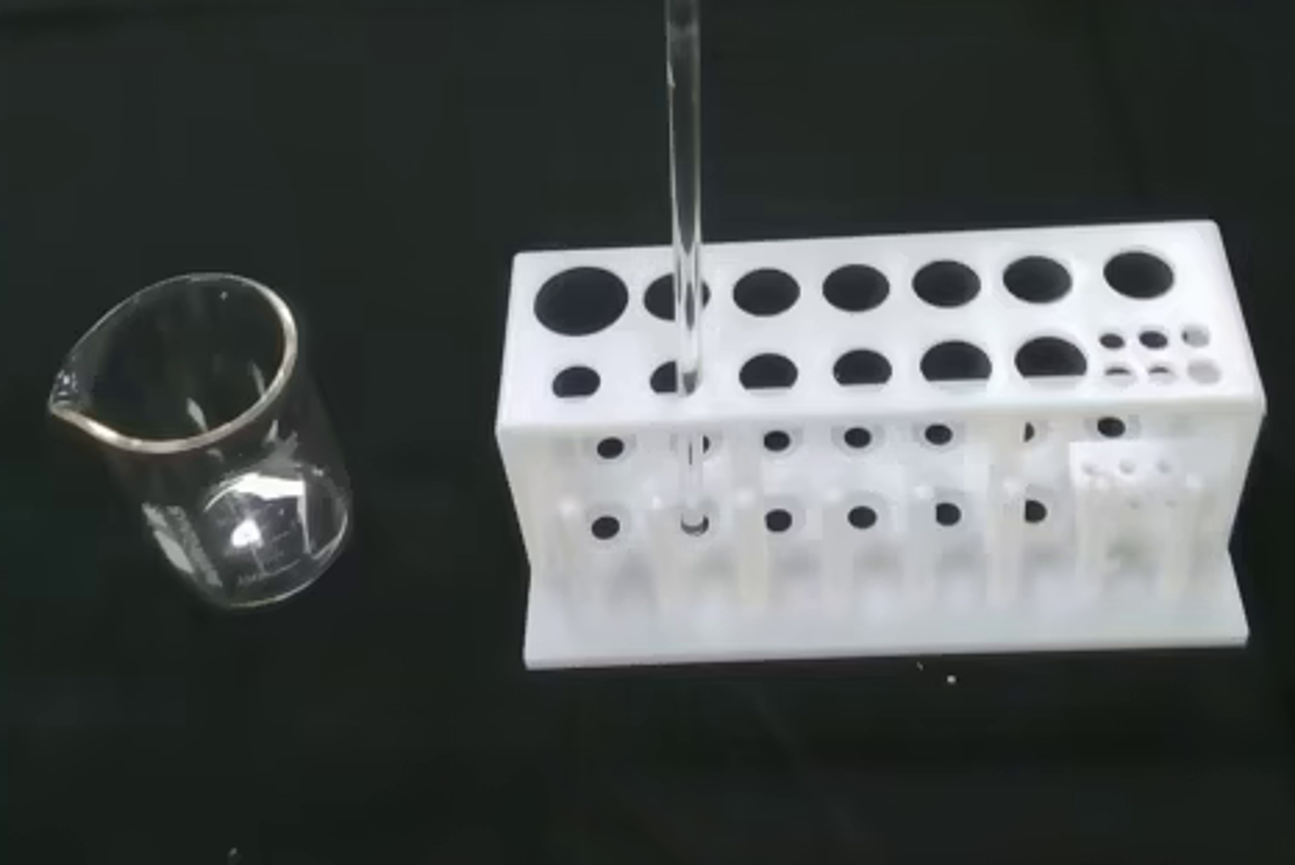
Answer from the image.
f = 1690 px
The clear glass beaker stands 4 inches high.
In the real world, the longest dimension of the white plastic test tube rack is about 9 inches.
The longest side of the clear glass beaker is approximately 4 inches.
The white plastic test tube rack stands 4 inches high.
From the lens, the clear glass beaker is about 22 inches away.
